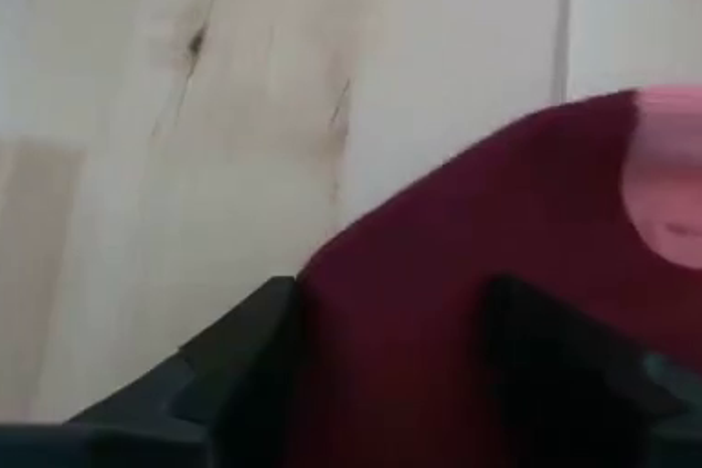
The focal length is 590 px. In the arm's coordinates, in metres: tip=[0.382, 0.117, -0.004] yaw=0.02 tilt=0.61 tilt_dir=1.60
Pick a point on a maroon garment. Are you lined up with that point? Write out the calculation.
Maroon garment: pixel (401, 457)
Where the gripper would land if it went straight down: (390, 305)
Error right in the picture ≈ 0.001 m
Error up in the picture ≈ -0.026 m
Picture right, in the arm's axes = (cos(yaw), sin(yaw)) = (cos(0.02), sin(0.02)) = (1.000, 0.020)
Picture up, in the arm's axes = (-sin(yaw), cos(yaw)) = (-0.020, 1.000)
Move = error right × picture right + error up × picture up = 0.001 × (1.000, 0.020) + (-0.026) × (-0.020, 1.000) = (0.002, -0.026) m
Goal = tip + move = (0.382, 0.117) + (0.002, -0.026) = (0.384, 0.091) m
Distance to move = √(0.002² + (-0.026)²) = 0.026 m
Lined up (within 0.02 m)? 0.026 ≥ 0.02, so no
